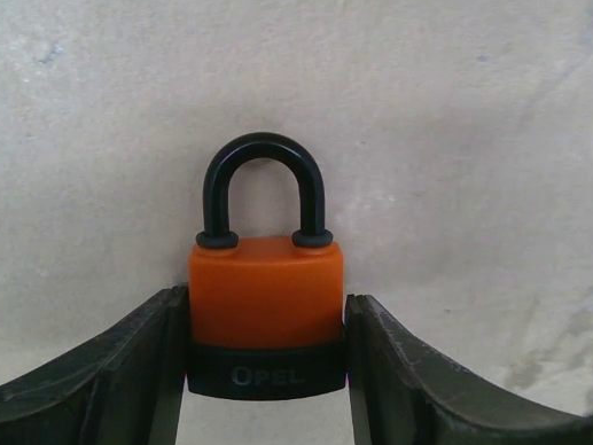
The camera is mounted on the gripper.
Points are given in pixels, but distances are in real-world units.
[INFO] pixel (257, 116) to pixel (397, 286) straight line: 0.07 meters
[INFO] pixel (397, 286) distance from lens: 0.17 meters
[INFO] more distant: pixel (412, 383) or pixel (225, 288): Pixel (225, 288)
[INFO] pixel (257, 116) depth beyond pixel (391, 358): 0.05 meters
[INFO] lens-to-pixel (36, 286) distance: 0.15 meters
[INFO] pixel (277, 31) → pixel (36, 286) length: 0.10 meters
